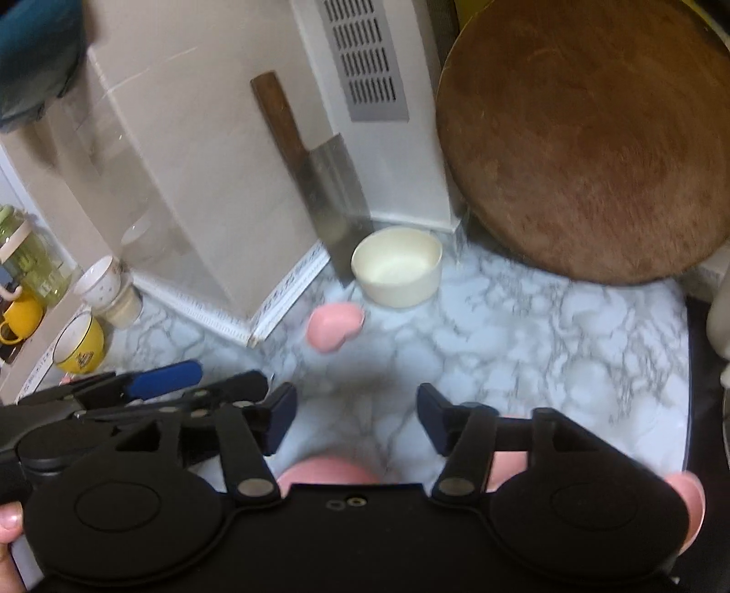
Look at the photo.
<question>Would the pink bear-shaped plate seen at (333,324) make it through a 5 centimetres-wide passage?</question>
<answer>nope</answer>
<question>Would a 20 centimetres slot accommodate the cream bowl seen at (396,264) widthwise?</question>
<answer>yep</answer>
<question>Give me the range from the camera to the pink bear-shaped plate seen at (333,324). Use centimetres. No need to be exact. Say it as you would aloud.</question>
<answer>forty-four centimetres</answer>
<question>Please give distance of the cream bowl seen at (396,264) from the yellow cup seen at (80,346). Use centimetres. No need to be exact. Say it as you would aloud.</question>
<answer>fifty-eight centimetres</answer>
